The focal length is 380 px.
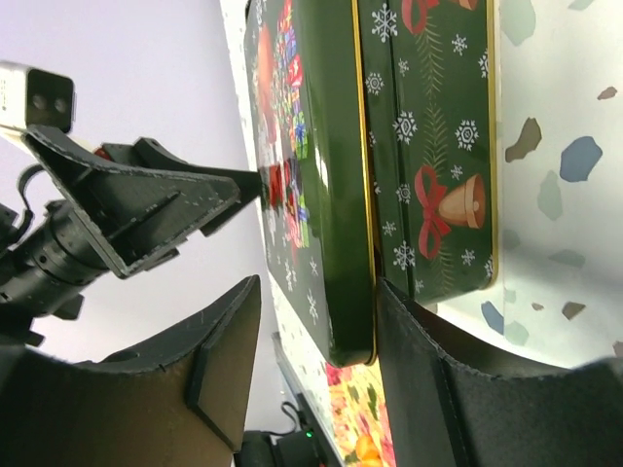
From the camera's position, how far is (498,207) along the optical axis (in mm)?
156

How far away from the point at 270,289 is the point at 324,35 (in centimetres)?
73.2

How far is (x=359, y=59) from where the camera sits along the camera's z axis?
0.12 m

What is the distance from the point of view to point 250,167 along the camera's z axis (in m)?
0.70

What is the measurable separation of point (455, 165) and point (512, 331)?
7.8cm

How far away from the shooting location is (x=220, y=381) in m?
0.09

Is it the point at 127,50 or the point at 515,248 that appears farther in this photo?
the point at 127,50

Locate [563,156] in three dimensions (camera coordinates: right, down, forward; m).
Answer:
(0.081, -0.028, 0.125)

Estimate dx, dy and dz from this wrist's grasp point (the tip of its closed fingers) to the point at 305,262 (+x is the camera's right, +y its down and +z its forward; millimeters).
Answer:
(-4, -9, 5)

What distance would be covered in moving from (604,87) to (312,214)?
0.311 feet

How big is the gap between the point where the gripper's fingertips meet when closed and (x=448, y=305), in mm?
92

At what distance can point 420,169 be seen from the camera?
0.457 feet

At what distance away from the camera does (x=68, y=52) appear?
1.996 ft

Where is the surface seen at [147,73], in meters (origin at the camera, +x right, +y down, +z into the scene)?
(-0.296, -0.286, 0.654)

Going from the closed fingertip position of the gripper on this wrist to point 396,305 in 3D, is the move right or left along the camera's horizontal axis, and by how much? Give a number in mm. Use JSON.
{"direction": "right", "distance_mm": 24}

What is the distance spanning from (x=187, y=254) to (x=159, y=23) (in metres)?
0.41

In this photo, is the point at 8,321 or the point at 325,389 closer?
the point at 8,321

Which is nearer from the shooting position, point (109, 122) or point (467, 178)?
point (467, 178)

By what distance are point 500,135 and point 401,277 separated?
0.220ft

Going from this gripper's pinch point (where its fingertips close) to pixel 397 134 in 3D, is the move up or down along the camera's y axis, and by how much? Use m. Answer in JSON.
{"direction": "up", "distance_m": 0.054}

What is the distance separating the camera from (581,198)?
122 millimetres

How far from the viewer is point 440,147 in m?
0.14

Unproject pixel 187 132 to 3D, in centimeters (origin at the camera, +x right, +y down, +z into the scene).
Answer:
(-24.1, -19.5, 69.8)

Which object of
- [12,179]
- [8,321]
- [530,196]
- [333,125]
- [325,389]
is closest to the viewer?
[333,125]

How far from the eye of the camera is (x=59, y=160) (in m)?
0.22

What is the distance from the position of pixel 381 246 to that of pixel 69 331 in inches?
30.16

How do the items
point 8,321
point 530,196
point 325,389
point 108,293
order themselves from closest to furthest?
point 530,196 < point 8,321 < point 325,389 < point 108,293
